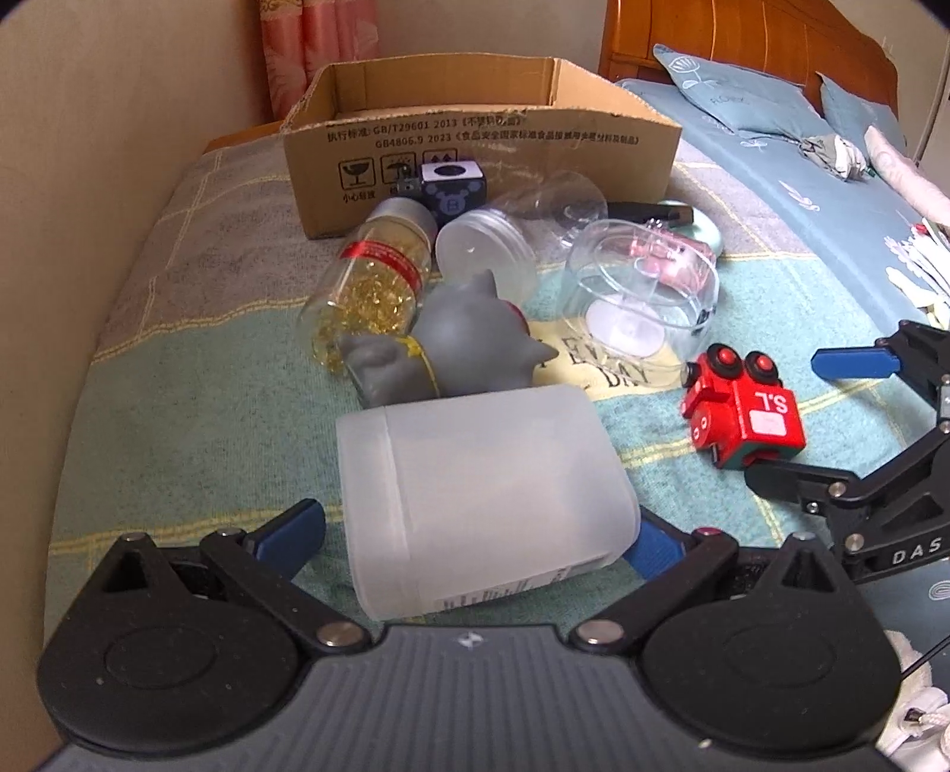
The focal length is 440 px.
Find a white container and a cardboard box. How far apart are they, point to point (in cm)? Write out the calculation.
White container: pixel (483, 497), depth: about 12.8 cm
Cardboard box: pixel (522, 116), depth: about 21.7 cm
Offset across the image: about 19.3 cm
Depth offset = 21.7 - 12.8 = 8.9 cm
Distance = sqrt(offset across the image^2 + depth offset^2) = sqrt(19.3^2 + 8.9^2) = 21.3 cm
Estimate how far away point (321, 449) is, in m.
0.175
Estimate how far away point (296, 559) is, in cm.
11.5
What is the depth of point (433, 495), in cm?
12.8
